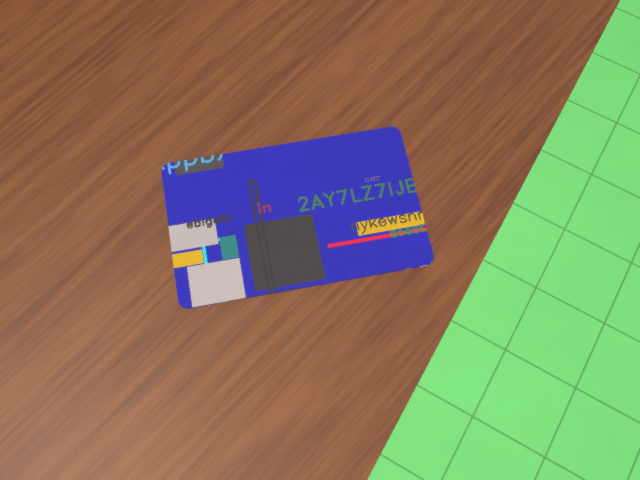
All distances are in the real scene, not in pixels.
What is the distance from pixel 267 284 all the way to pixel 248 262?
1.0 cm

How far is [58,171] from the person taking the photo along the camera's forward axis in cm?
25.8

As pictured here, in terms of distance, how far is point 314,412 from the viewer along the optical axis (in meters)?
0.23

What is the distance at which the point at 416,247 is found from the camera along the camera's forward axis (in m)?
0.25

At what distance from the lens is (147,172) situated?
25.9cm

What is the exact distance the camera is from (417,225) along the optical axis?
252mm

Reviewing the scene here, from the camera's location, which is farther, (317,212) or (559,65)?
(559,65)

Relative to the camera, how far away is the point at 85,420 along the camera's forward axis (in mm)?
227

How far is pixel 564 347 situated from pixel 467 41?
121mm

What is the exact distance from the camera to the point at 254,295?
9.51 inches

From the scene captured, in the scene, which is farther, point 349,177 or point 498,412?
point 349,177

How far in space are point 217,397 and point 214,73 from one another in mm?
120

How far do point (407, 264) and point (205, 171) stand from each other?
0.08m

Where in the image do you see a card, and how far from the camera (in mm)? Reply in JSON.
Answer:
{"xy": [293, 217], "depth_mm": 252}

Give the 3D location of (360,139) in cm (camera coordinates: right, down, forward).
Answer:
(1.4, -3.6, 26.4)

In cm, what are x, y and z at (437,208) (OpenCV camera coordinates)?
(4.1, -1.1, 25.5)

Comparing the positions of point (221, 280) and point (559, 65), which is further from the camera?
point (559, 65)

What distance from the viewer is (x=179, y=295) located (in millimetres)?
241
